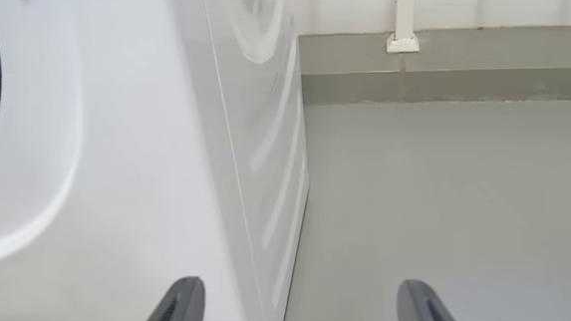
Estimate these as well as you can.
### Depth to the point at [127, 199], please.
351 mm

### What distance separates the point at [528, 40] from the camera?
1119 mm

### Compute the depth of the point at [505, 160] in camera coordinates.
858 mm

